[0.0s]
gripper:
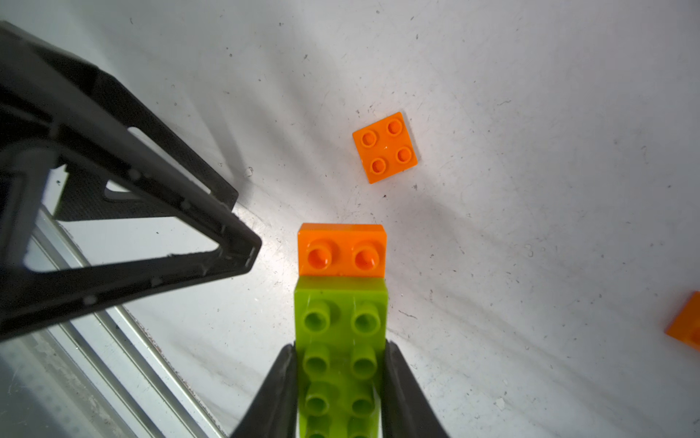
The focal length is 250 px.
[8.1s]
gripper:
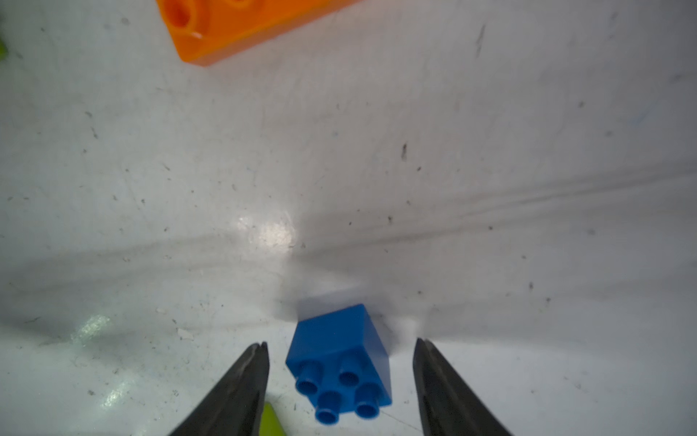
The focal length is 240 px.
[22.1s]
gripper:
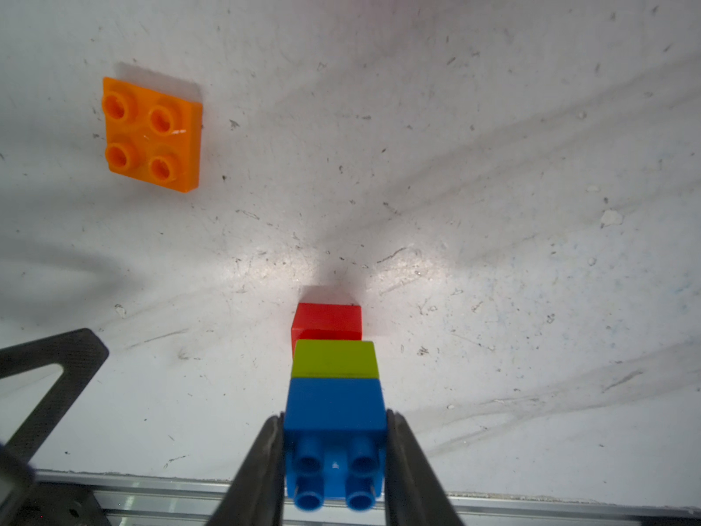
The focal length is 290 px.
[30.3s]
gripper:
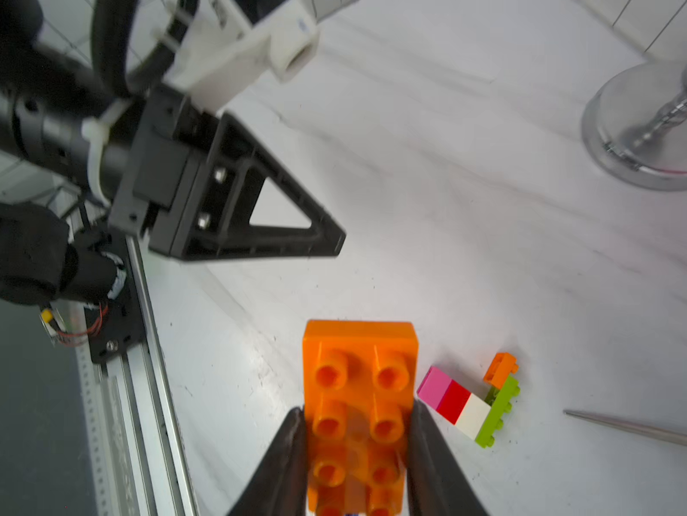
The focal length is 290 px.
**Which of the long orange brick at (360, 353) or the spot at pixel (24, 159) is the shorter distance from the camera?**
Comparing how far the long orange brick at (360, 353) and the spot at pixel (24, 159) are from the camera, the nearer is the long orange brick at (360, 353).

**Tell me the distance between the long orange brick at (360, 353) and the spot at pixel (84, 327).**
A straight line from the long orange brick at (360, 353) to the spot at pixel (84, 327) would be 48.3 cm long.

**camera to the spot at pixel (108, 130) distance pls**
The distance between the lens and the spot at pixel (108, 130) is 15.4 cm.

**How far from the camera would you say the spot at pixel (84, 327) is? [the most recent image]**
Seen from the camera, the spot at pixel (84, 327) lies at a depth of 40.3 cm.

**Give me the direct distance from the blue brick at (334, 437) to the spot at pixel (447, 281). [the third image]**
The blue brick at (334, 437) and the spot at pixel (447, 281) sit about 8.3 cm from each other.

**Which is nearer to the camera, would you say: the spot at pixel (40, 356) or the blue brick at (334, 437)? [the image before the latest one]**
Weighing the spot at pixel (40, 356) against the blue brick at (334, 437) for camera distance, the nearer is the blue brick at (334, 437).

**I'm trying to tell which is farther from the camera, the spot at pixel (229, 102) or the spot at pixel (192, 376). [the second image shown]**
From the camera's viewpoint, the farther of the spot at pixel (229, 102) and the spot at pixel (192, 376) is the spot at pixel (192, 376).

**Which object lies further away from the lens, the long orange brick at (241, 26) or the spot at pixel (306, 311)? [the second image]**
Of the long orange brick at (241, 26) and the spot at pixel (306, 311), the one sitting further away is the spot at pixel (306, 311).

